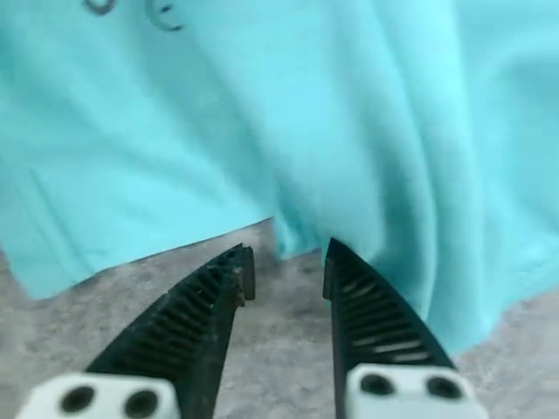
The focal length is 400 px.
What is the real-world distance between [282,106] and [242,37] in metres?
0.022

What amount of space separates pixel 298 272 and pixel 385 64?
0.271ft

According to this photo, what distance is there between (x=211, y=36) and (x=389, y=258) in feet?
0.300

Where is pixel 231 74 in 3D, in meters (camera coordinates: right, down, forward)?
(-0.012, -0.036, 0.110)

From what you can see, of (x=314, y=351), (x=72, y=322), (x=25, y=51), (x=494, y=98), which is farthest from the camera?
(x=314, y=351)

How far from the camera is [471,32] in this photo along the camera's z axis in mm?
115

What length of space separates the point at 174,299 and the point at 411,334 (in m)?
0.058

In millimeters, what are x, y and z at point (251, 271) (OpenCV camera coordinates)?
(-8, 22, 128)

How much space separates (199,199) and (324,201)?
40 mm

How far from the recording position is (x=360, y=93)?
0.377ft

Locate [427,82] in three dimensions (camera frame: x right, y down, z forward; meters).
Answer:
(0.043, -0.035, 0.113)

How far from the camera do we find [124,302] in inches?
5.78

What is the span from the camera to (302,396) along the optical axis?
18.3 cm

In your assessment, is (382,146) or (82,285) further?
(82,285)

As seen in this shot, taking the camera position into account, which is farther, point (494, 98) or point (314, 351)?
point (314, 351)

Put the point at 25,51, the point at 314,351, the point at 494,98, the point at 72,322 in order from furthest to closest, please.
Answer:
1. the point at 314,351
2. the point at 72,322
3. the point at 494,98
4. the point at 25,51

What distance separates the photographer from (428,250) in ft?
0.438

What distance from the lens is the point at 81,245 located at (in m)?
0.129

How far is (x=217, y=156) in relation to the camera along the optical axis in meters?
0.123

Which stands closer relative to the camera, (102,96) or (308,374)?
(102,96)

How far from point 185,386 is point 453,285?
0.330ft

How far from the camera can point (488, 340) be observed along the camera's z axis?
0.187 m

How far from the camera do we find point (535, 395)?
21.4 centimetres
